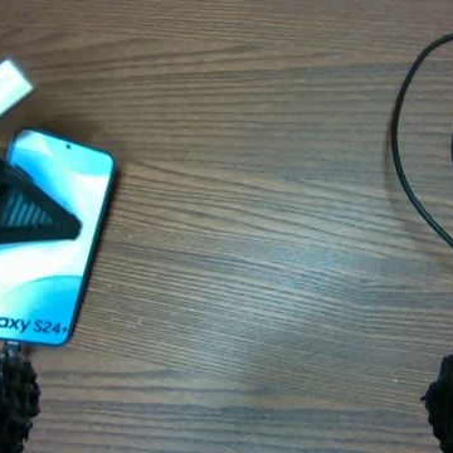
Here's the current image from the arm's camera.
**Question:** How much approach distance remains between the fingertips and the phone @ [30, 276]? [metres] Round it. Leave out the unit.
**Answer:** 0.19

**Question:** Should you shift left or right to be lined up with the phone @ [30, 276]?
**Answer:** left

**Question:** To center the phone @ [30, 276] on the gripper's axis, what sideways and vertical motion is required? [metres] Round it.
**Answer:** left: 0.16; down: 0.09

